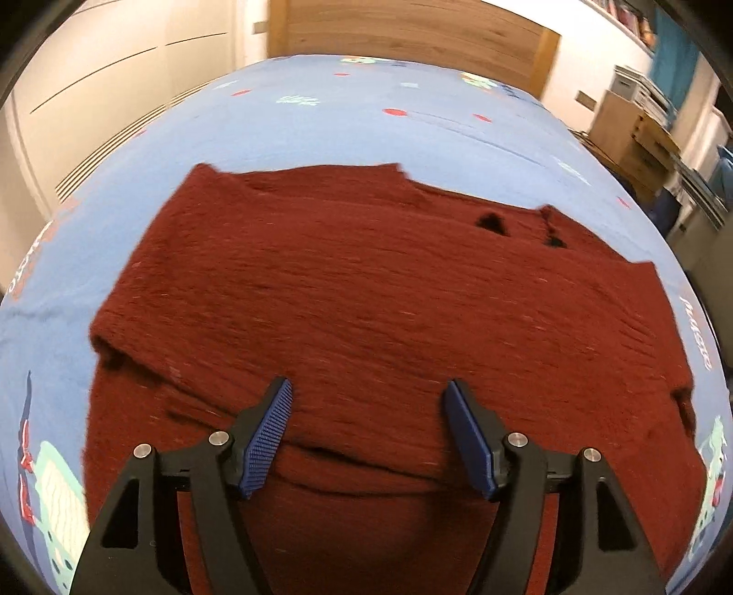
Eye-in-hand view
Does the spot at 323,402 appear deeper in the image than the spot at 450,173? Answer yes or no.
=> no
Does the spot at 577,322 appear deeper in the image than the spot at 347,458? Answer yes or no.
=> yes
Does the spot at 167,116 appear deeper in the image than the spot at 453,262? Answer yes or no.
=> yes
